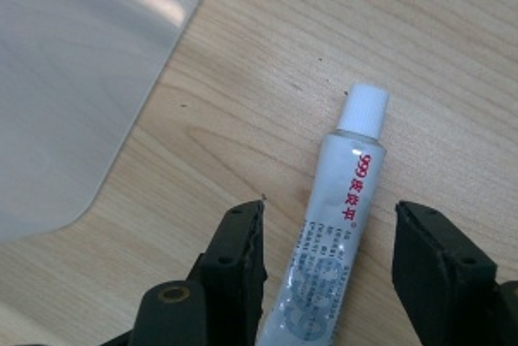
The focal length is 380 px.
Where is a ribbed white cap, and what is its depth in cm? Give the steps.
Position in the image: (363, 111)
Edge pixels: (358, 132), (371, 84)
Apparent size = √((371 − 358)² + (132 − 84)²) = 50 px
True size ≈ 1.6 cm
Distance = focal length × true size / apparent size = 380 × 1.6 / 50 = 12.2 cm
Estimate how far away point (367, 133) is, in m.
0.12
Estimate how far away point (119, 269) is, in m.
0.15
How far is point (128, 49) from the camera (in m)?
0.14
